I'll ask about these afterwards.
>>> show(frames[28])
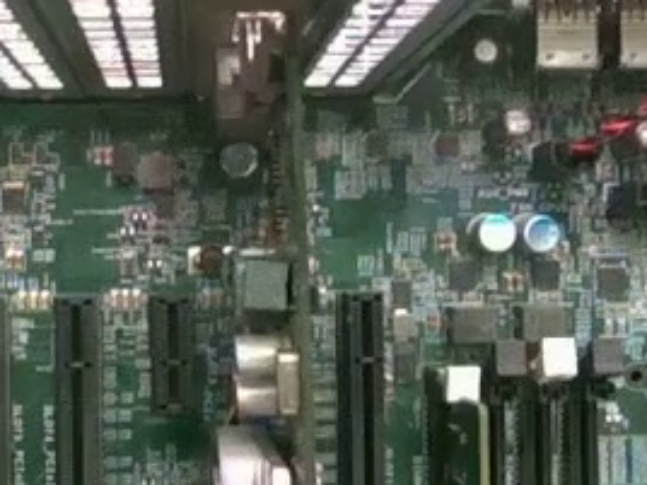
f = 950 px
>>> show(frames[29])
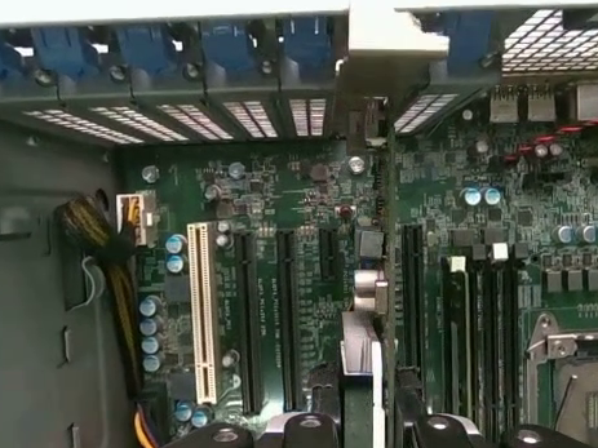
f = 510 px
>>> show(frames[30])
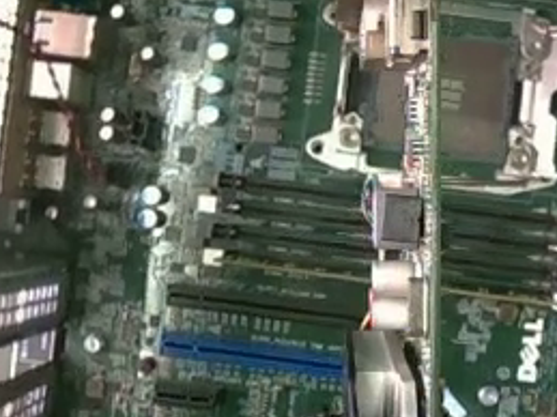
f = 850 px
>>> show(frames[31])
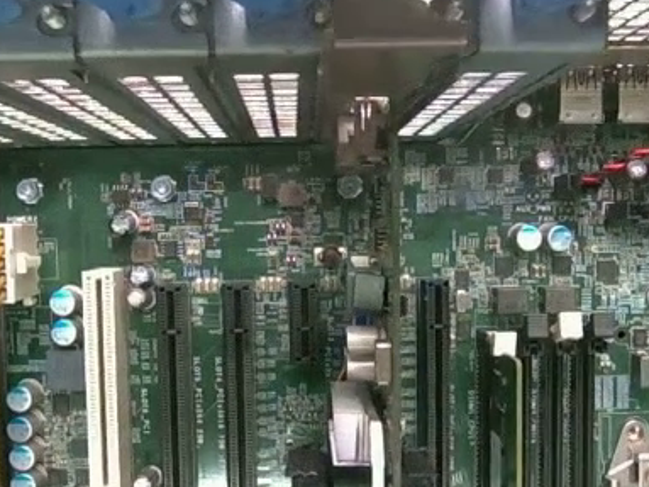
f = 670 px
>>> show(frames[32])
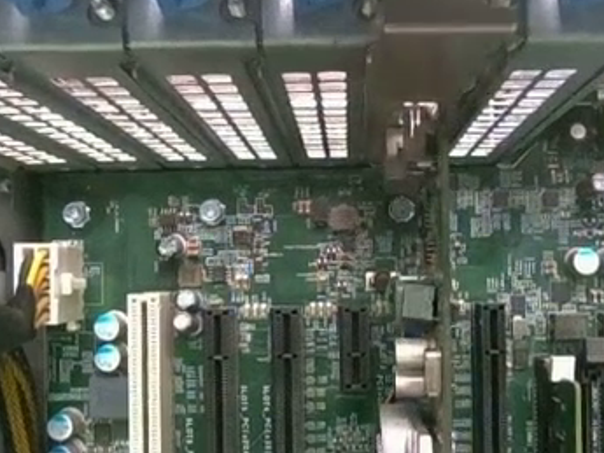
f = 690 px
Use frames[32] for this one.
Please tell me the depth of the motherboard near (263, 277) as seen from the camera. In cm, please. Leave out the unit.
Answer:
21.3
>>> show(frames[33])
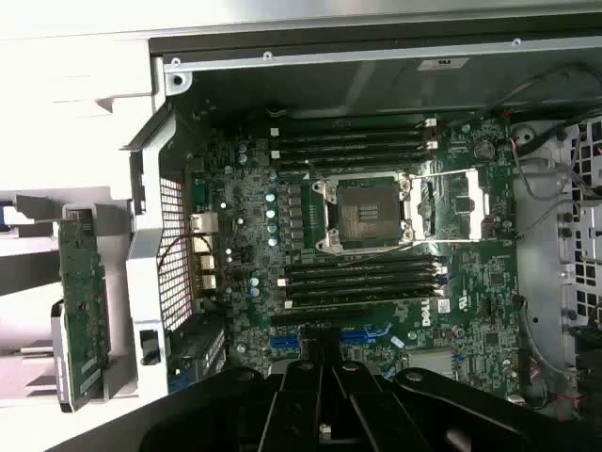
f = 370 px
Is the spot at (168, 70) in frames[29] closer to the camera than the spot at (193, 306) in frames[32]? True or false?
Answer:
True
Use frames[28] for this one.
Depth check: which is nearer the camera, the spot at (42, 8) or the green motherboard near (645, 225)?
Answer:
spot at (42, 8)
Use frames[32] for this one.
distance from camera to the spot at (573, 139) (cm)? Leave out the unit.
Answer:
20.9
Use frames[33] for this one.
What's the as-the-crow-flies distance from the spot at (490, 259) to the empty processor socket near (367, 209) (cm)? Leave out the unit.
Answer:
12.9
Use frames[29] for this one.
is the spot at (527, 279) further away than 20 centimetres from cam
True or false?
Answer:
True
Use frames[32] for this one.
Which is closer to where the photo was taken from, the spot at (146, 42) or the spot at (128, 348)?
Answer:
spot at (146, 42)
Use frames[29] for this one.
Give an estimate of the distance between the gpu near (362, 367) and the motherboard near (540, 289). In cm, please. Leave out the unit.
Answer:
15.2
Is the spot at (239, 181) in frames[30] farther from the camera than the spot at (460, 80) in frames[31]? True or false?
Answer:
True
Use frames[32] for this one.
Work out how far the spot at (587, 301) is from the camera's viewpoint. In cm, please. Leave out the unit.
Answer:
20.6
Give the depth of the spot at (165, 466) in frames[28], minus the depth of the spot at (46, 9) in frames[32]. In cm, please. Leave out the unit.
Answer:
9.7
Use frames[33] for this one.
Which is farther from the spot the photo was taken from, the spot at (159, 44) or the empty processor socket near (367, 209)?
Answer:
empty processor socket near (367, 209)
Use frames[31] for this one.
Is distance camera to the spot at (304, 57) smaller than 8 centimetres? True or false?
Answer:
False
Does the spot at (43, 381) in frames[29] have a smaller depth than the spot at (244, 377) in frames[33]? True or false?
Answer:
False
